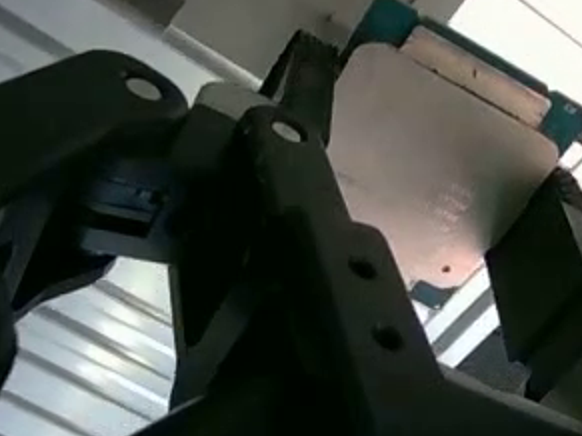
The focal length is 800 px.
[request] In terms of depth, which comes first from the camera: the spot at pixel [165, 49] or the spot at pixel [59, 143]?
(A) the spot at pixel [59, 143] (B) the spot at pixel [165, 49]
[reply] A
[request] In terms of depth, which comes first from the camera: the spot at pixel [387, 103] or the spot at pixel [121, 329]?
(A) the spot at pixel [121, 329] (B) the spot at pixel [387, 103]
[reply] B
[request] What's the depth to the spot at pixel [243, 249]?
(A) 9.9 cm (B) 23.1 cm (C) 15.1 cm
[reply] A
